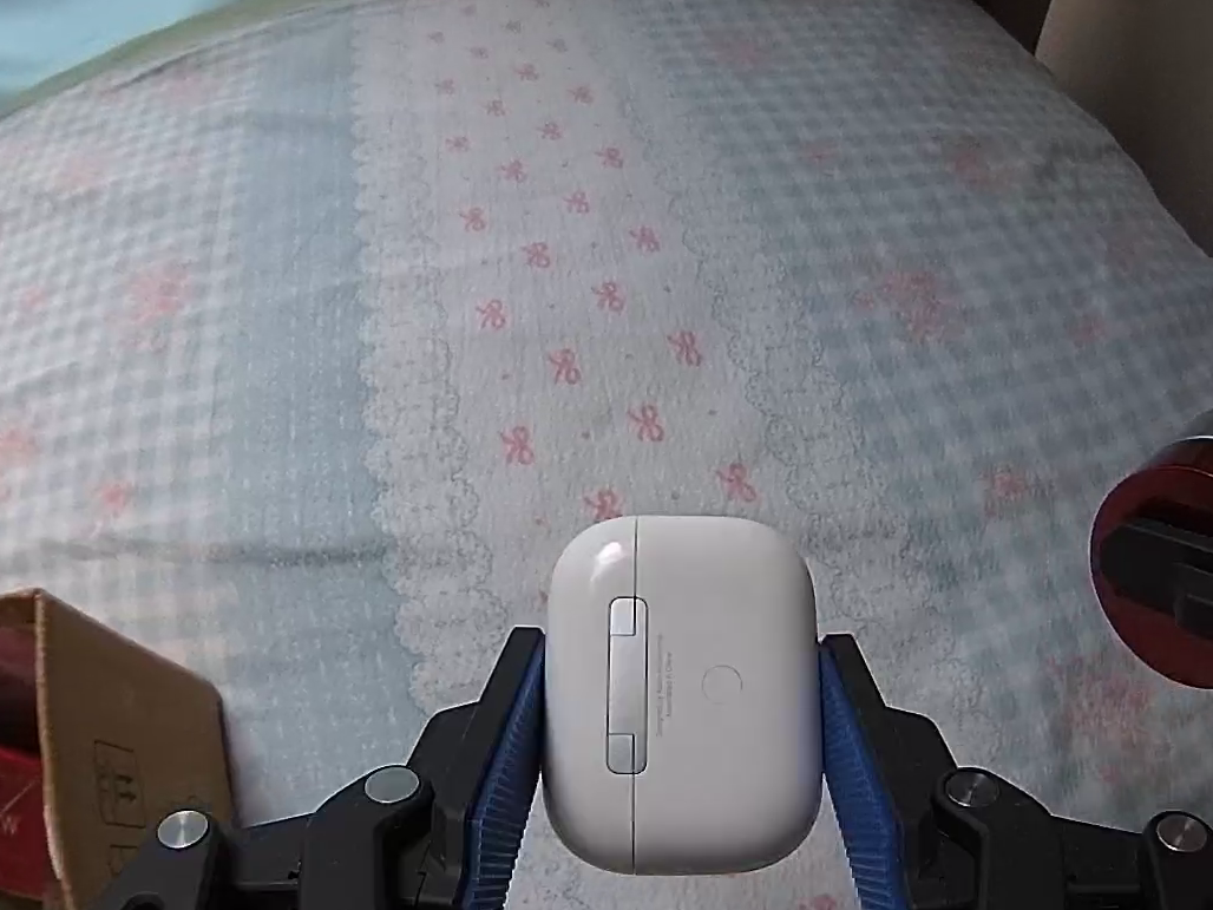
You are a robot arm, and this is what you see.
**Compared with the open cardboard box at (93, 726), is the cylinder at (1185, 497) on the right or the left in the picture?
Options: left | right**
right

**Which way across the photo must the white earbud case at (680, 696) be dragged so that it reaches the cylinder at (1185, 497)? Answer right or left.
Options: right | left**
right

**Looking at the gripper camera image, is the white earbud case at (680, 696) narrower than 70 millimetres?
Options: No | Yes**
Yes

